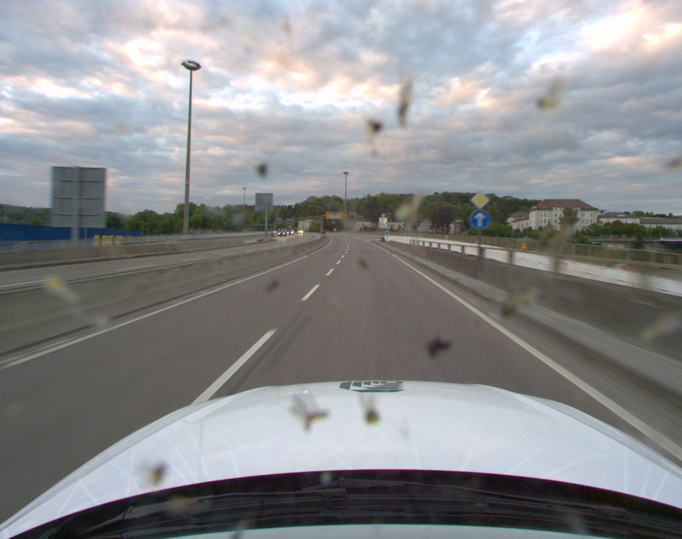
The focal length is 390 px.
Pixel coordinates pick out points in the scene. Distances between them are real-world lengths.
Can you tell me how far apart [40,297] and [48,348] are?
165 cm

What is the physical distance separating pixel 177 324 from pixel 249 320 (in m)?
1.22

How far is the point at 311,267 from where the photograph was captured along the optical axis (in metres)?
19.7

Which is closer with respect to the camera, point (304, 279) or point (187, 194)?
point (304, 279)

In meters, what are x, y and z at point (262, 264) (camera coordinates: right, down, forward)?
(-3.96, -0.32, 20.51)

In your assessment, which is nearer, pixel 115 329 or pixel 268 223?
pixel 115 329

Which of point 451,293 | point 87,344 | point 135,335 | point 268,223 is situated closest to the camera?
point 87,344

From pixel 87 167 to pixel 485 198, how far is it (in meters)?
23.0

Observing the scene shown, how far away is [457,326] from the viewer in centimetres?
655

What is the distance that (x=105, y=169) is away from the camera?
2351 centimetres

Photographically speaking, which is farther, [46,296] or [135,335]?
[46,296]

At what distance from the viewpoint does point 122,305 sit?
8.83 metres

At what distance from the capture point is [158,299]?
9666 mm

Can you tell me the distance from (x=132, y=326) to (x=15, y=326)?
1.60 metres

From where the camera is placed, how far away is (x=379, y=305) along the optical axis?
339 inches

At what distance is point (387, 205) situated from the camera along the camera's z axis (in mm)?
57573

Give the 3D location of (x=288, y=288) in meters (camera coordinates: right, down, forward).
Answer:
(-1.52, 0.54, 11.83)

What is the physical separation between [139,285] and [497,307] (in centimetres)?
843

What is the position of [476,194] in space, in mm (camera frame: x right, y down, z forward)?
(4165, -2244, 11457)

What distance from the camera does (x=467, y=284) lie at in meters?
10.5

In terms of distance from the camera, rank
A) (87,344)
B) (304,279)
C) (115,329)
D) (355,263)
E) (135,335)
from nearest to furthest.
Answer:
1. (87,344)
2. (135,335)
3. (115,329)
4. (304,279)
5. (355,263)

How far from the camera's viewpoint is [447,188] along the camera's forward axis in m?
11.6

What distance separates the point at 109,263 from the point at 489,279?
19239 millimetres
